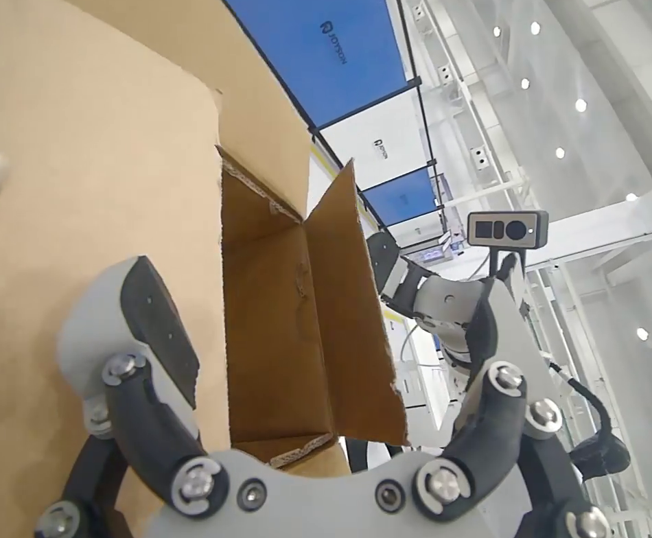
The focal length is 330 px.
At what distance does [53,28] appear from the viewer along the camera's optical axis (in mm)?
142

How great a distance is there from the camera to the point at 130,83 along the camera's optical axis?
0.179m

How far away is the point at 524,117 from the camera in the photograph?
6901mm

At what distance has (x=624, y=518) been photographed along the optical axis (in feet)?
18.013

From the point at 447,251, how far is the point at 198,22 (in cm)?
763.4

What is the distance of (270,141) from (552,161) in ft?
26.865

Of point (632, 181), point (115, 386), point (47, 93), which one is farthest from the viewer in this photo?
point (632, 181)

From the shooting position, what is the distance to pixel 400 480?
6.3cm

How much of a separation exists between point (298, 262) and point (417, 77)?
3130 millimetres

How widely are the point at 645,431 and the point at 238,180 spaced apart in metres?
8.516

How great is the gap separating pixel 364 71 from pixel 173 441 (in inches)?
124.56

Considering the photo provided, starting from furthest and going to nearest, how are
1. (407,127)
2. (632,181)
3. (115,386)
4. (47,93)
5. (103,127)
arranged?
(632,181) > (407,127) > (103,127) > (47,93) > (115,386)

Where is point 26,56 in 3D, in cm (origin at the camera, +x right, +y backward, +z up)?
(-13.2, -13.1, 9.3)

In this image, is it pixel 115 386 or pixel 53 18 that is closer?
pixel 115 386

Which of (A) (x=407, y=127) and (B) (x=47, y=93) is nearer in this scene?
(B) (x=47, y=93)

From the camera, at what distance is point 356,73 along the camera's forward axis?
270.6 cm

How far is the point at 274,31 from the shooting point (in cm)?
225.1

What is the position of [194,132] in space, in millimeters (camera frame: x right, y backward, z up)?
(-91, -221, 94)

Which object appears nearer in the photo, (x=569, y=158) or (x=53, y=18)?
(x=53, y=18)

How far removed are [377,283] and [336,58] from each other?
9.211ft

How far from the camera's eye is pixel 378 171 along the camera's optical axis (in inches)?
164.08

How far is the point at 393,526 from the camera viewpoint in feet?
0.185

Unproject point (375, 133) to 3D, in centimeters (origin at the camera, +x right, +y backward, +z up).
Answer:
(52.5, -346.8, 144.7)
